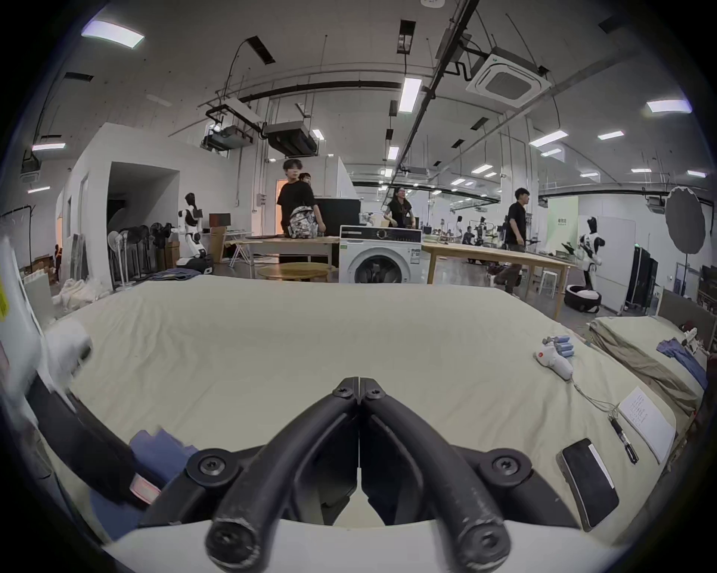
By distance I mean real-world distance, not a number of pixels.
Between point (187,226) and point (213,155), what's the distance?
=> The direct distance between point (187,226) and point (213,155) works out to 3.04 m.
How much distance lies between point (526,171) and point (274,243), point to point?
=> Straight-line distance, point (526,171) to point (274,243): 7.34 m.
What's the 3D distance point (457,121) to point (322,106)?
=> A straight line from point (457,121) to point (322,106) would be 4.85 m long.
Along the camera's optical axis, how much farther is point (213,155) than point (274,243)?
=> From the camera, point (213,155) is more distant than point (274,243) by 2.61 m.
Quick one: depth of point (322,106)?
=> From the lens, point (322,106) is about 5.39 m away.
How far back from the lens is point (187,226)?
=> Relative to the camera, point (187,226) sits at a depth of 2.89 m.
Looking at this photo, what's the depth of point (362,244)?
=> In this image, the depth of point (362,244) is roughly 1.48 m.
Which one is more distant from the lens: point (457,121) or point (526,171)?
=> Depth comparison of point (457,121) and point (526,171): the farther is point (457,121).
